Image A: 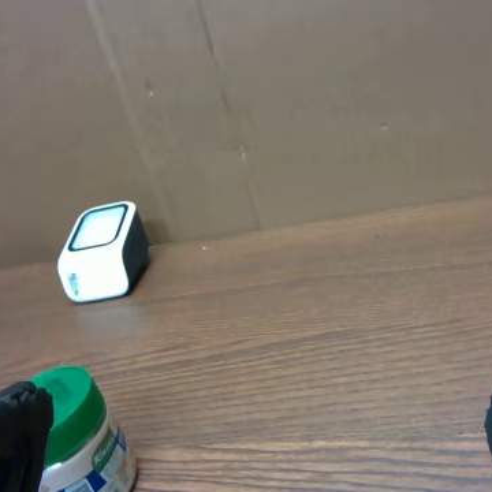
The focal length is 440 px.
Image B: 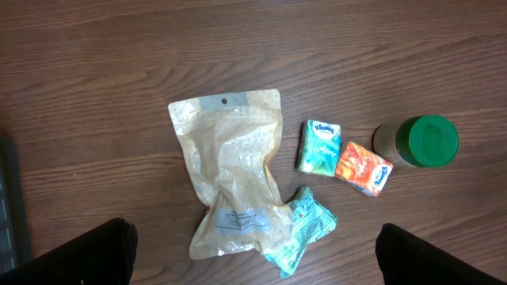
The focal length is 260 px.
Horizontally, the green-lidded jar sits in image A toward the left.
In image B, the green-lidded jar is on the right.
